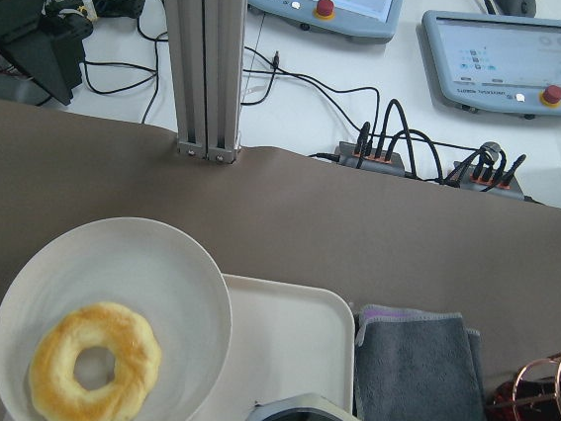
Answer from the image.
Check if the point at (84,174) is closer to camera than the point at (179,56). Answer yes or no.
no

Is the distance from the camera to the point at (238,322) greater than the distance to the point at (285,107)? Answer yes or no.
no

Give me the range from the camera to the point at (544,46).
32.0 inches

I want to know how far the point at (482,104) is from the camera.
28.8 inches

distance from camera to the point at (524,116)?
30.0 inches

